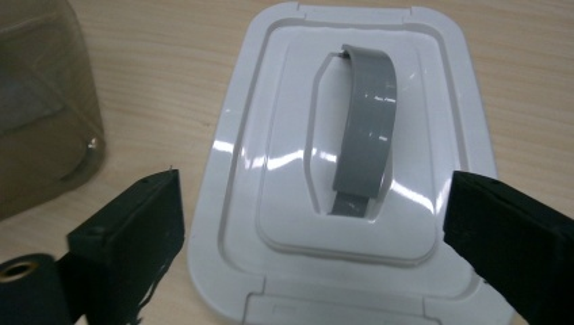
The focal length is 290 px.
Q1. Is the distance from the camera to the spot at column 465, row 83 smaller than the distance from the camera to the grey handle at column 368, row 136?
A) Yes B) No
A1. B) No

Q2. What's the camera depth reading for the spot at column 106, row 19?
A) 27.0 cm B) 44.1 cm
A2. A) 27.0 cm

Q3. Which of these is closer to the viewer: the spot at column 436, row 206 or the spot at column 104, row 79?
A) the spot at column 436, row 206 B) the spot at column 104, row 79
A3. A) the spot at column 436, row 206

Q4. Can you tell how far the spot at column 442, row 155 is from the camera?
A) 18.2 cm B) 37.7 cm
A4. A) 18.2 cm

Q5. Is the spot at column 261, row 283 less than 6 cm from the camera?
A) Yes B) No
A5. B) No

